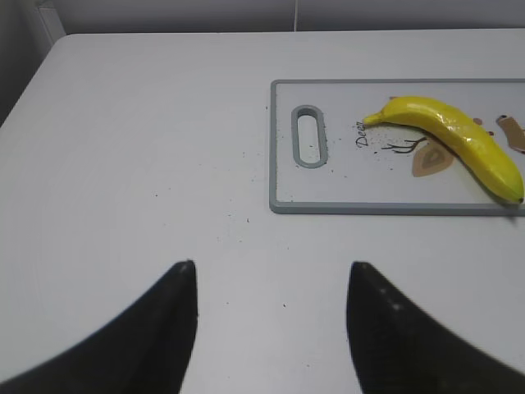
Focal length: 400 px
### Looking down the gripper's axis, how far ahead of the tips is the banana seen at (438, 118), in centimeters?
35.8

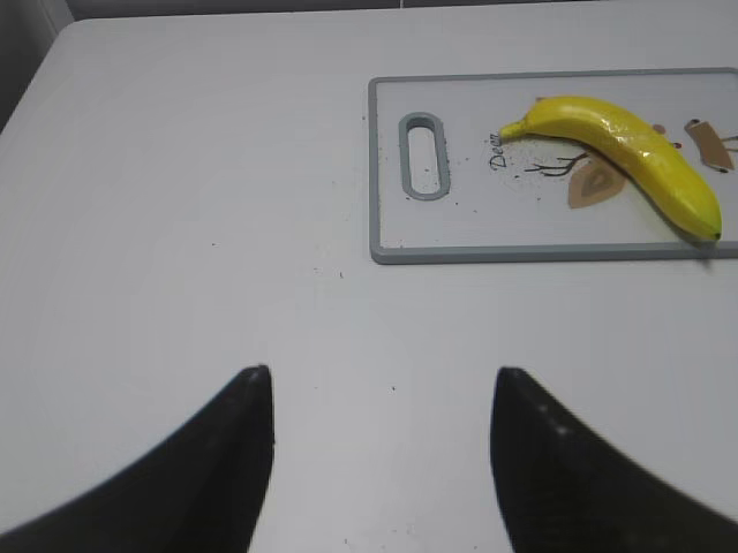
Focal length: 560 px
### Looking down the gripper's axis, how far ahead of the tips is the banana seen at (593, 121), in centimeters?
37.7

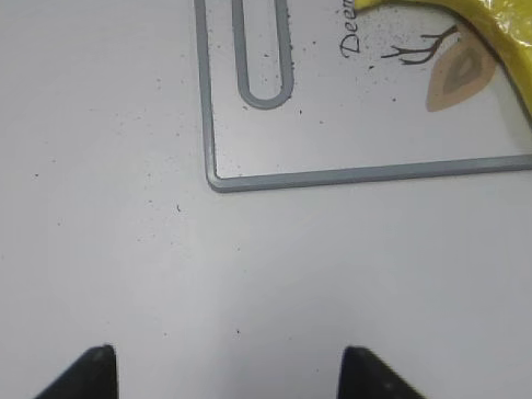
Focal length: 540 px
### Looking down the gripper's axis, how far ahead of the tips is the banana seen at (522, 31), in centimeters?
27.9

